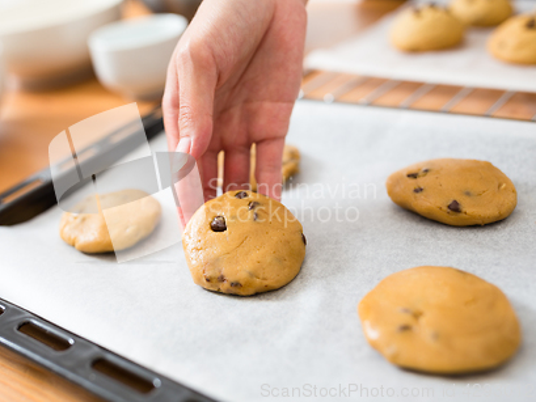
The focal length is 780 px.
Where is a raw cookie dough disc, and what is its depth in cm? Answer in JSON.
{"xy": [439, 321], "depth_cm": 35.1}
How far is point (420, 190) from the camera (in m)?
0.42
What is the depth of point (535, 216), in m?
0.41
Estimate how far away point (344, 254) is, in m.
0.41
